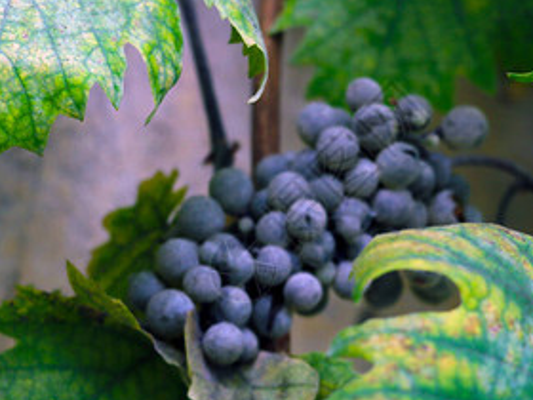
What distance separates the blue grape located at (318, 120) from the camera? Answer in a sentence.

From the viewpoint of this photo, the blue grape located at (318, 120) is 35.4 cm away.

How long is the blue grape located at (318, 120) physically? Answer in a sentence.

From one end to the other, the blue grape located at (318, 120) is roughly 1.4 cm.

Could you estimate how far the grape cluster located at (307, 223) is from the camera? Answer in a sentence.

From the lens, the grape cluster located at (307, 223) is about 33.5 cm away.

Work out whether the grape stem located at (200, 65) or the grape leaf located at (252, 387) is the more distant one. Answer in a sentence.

Of the pair the grape stem located at (200, 65) and the grape leaf located at (252, 387), the one farther out is the grape stem.

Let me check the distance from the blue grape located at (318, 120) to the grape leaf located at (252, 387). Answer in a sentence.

Measured point to point, the blue grape located at (318, 120) and the grape leaf located at (252, 387) are 7.7 cm apart.

